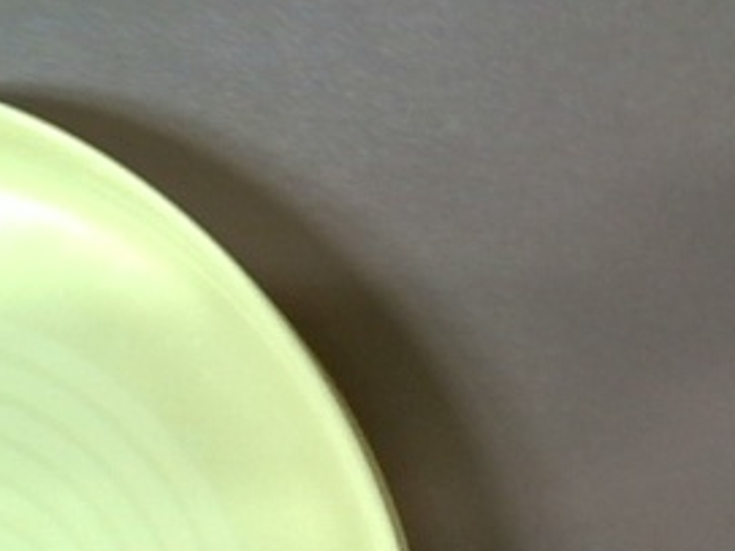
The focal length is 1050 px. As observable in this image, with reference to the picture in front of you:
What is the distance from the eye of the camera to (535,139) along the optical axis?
150mm

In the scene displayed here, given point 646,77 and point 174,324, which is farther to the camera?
point 174,324

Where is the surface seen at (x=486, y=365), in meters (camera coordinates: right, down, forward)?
(0.018, 0.014, 0.157)

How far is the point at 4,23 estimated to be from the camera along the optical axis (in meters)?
0.17

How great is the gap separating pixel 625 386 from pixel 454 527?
3.5 cm

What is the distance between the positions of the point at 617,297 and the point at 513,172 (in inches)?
0.92

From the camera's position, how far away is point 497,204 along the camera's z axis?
15.3cm

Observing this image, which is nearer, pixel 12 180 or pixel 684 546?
pixel 684 546

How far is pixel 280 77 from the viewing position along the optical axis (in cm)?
16.1

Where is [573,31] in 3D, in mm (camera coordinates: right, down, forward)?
(29, -34, 147)

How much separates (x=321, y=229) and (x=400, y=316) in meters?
0.02

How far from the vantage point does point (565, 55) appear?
0.485ft

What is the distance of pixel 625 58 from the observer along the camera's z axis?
0.476 feet

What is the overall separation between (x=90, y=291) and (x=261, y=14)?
0.05m

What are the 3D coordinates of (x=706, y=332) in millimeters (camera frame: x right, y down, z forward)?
(49, 8, 146)

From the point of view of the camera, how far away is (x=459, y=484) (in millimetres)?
160

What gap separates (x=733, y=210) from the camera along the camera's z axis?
0.14 metres

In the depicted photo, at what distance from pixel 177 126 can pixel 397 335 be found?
4.7 centimetres

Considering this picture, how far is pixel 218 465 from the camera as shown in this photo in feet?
0.55

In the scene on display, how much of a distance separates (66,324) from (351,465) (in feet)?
0.18
